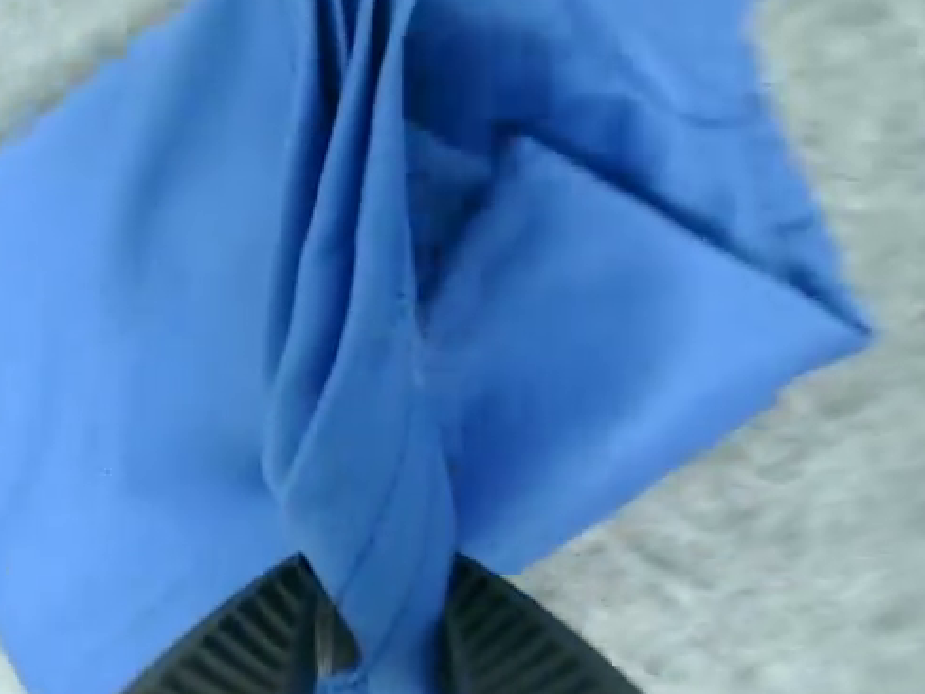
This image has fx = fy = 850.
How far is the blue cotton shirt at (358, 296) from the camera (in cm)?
17.3
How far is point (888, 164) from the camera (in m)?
0.18
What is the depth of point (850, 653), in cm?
20.1
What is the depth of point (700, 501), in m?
0.20
